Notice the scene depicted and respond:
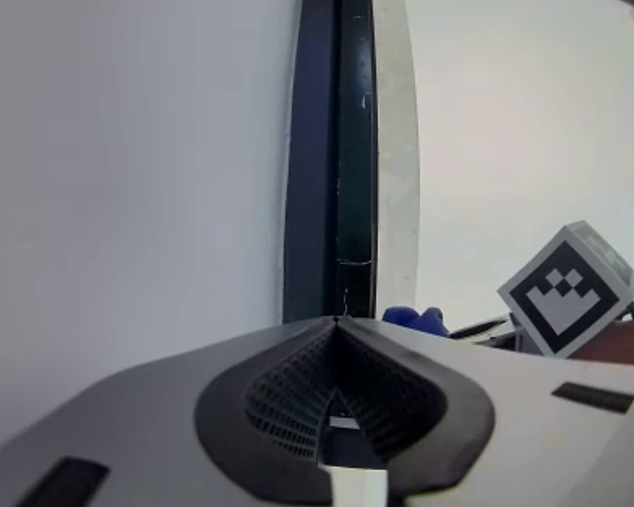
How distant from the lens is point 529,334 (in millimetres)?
129

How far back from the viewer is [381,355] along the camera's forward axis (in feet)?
0.270

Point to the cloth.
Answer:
(415, 318)

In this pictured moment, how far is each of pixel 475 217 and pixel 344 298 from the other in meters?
0.221

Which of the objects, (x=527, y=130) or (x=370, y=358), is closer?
(x=370, y=358)

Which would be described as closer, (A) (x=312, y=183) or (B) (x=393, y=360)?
(B) (x=393, y=360)

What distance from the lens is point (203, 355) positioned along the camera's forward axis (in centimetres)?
8.0

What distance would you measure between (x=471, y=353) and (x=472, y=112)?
0.352 m

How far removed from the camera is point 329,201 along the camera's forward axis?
0.706ft

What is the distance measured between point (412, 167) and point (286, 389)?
304mm

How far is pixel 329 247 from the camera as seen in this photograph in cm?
22.1

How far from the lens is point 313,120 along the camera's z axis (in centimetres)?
20.2

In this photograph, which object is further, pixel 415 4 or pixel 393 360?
pixel 415 4

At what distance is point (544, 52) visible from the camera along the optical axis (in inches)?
8.72

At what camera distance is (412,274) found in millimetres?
318

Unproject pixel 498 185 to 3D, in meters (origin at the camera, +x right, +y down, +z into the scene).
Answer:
(0.256, -0.086, 0.283)

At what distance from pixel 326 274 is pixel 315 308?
3.3 centimetres

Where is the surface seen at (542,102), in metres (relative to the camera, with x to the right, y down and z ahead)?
(0.354, -0.217, 0.243)
